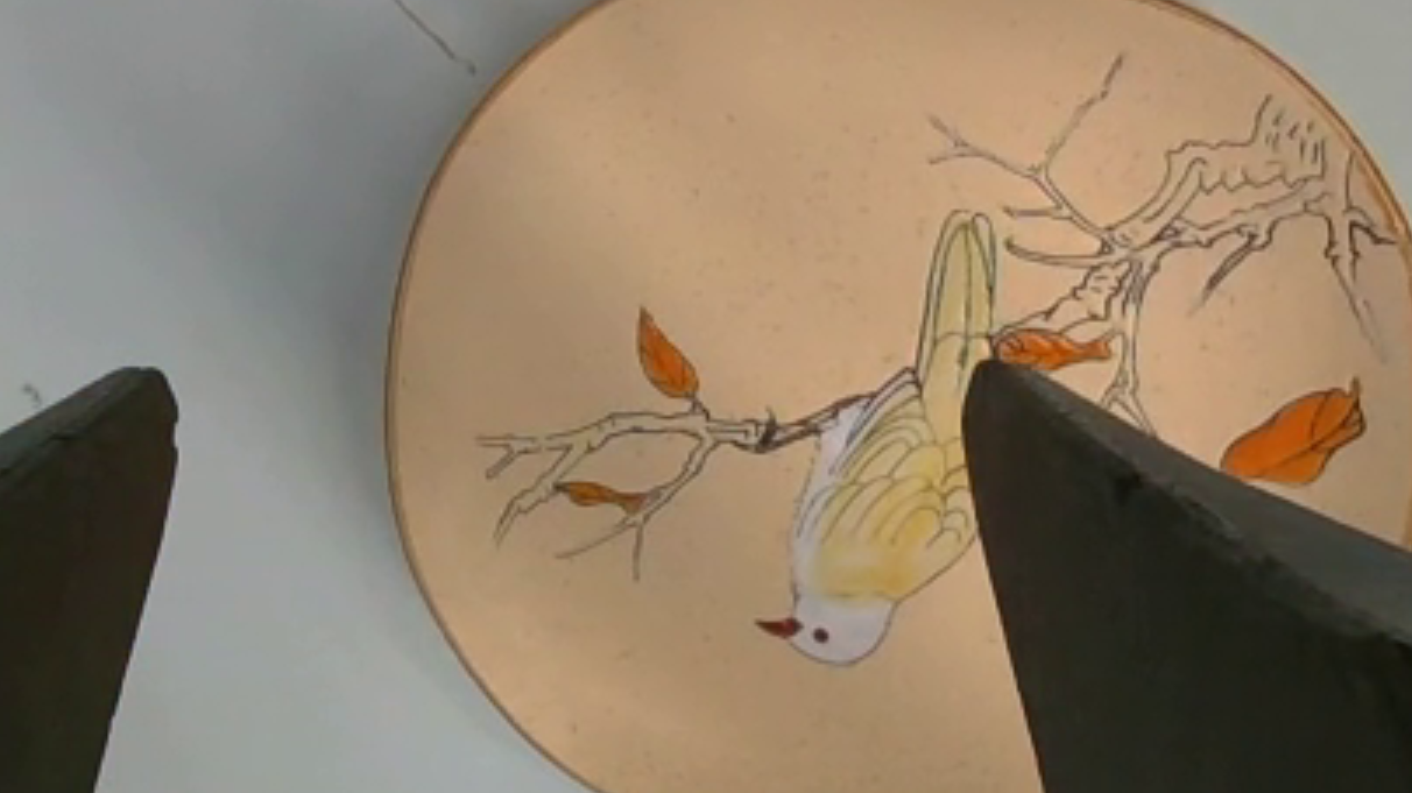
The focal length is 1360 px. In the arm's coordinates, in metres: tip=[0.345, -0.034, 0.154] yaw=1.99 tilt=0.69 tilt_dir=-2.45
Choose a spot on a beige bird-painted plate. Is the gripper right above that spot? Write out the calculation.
Beige bird-painted plate: at (721, 256)
Where the gripper would land: (712, 169)
Gap right in the picture ≈ 0.002 m
Gap up in the picture ≈ -0.018 m
Picture right, in the arm's axes = (cos(yaw), sin(yaw)) = (cos(1.99), sin(1.99)) = (-0.407, 0.913)
Picture up, in the arm's axes = (-sin(yaw), cos(yaw)) = (-0.913, -0.407)
Move = gap right · picture right + gap up · picture up = 0.002 · (-0.407, 0.913) + (-0.018) · (-0.913, -0.407) = (0.016, 0.009) m
New position = tip + move = (0.345, -0.034) + (0.016, 0.009) = (0.361, -0.025) m
Length of the move = √(0.016² + 0.009²) = 0.018 m
Lined up (within 0.02 m)? 0.018 < 0.02, so yes
